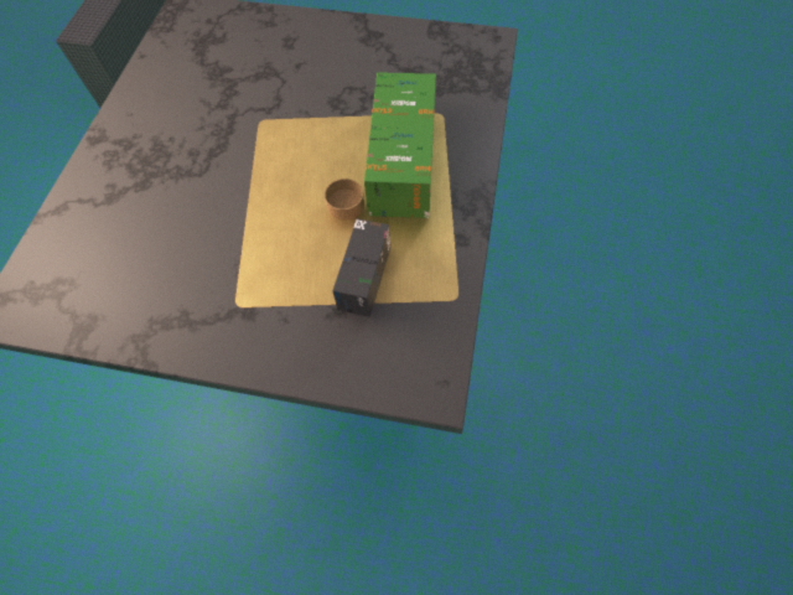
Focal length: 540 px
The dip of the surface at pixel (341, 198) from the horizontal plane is 1°.
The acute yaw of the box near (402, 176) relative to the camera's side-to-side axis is 86°.
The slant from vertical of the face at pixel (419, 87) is 90°.
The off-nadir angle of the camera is 28°.
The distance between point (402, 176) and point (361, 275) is 17.0 cm.
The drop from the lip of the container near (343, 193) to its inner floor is 2.5 cm.
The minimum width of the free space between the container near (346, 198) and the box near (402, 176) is 0.8 cm.
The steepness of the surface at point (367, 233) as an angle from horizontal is 0°.
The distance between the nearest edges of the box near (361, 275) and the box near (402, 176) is 5.1 cm.
